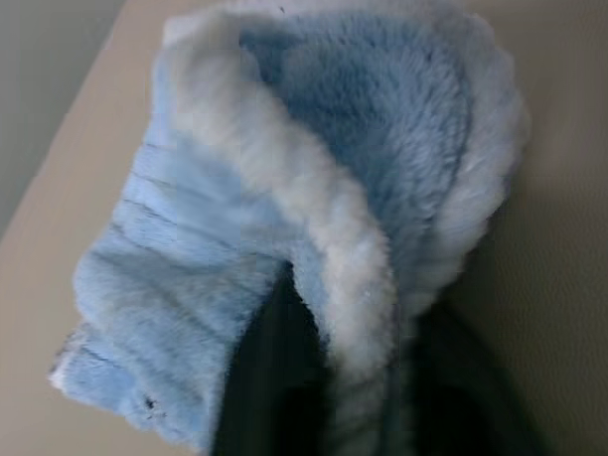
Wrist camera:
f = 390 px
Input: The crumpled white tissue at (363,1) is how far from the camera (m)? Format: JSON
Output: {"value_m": null}
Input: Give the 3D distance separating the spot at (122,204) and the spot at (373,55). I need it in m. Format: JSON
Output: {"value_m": 0.084}
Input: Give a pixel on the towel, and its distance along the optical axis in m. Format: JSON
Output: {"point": [324, 174], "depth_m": 0.065}
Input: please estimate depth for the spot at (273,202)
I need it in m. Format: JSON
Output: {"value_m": 0.071}
